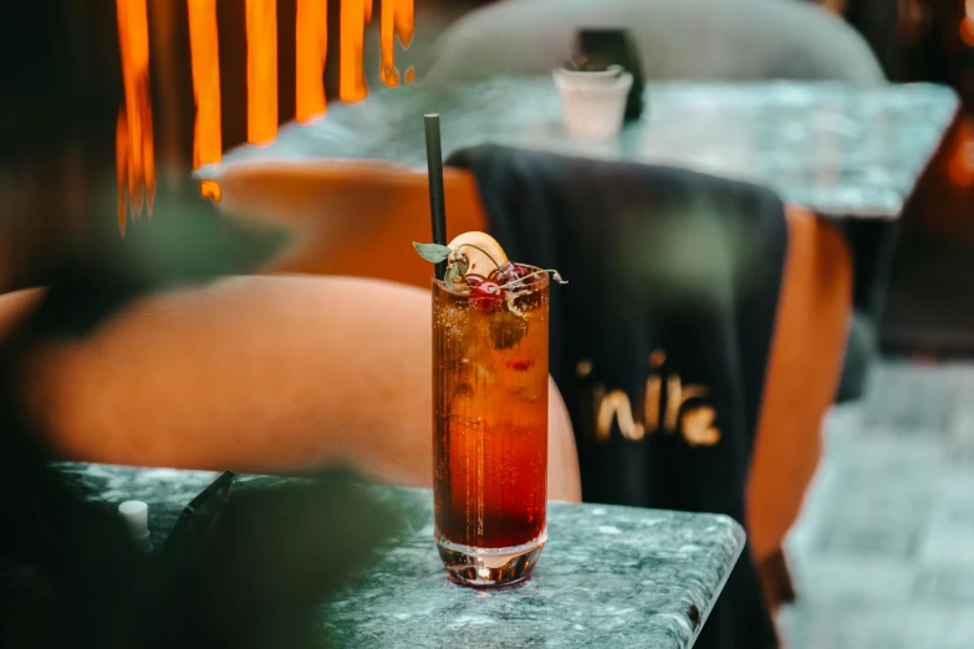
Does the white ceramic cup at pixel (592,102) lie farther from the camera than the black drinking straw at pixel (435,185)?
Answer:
Yes.
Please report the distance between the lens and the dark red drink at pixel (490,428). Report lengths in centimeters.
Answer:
115.7 cm.
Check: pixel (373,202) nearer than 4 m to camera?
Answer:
Yes.
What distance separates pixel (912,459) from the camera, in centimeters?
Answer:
Close to 230.6 cm.
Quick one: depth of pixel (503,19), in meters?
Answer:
Somewhere near 2.321 m.
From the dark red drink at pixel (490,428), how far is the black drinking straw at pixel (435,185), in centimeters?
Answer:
Roughly 13.7 cm in a straight line.
